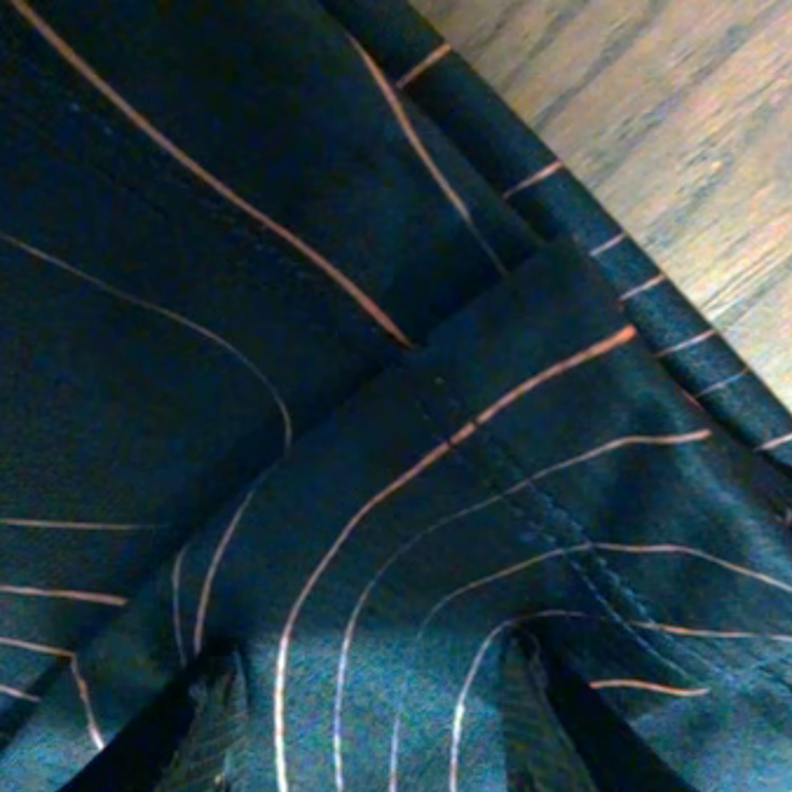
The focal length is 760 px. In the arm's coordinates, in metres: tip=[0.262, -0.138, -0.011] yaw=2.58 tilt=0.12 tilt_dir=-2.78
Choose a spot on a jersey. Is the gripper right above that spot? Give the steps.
Jersey: at (399, 540)
Spot straight below the gripper: (363, 667)
Offset right in the image ≈ 0.004 m
Offset up in the image ≈ 0.019 m
Image right, in the arm's axes = (cos(yaw), sin(yaw)) = (cos(2.58), sin(2.58)) = (-0.846, 0.533)
Image up, in the arm's axes = (-sin(yaw), cos(yaw)) = (-0.533, -0.846)
Move = offset right * image right + offset up * image up = 0.004 * (-0.846, 0.533) + 0.019 * (-0.533, -0.846) = (-0.014, -0.014) m
New position = tip + move = (0.262, -0.138) + (-0.014, -0.014) = (0.248, -0.152) m
Distance to move = sqrt((-0.014)^2 + (-0.014)^2) = 0.01980 m
Lined up (within 0.02 m)? 0.01980 < 0.02, so yes
